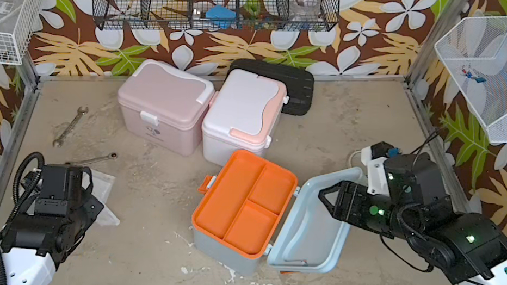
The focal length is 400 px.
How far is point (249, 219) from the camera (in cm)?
82.9
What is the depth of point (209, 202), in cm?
85.2
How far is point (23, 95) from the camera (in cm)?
123.9
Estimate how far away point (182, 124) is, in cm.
94.9
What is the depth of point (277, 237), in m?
0.78
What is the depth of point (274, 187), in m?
0.87
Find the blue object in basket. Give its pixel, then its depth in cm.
(222, 17), 96.0 cm
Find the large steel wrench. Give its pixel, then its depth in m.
(57, 142), 1.085 m
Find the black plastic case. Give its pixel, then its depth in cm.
(298, 82), 115.2 cm
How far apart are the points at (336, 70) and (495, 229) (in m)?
0.82
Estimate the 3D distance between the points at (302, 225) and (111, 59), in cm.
75.9
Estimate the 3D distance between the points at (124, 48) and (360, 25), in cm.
68.7
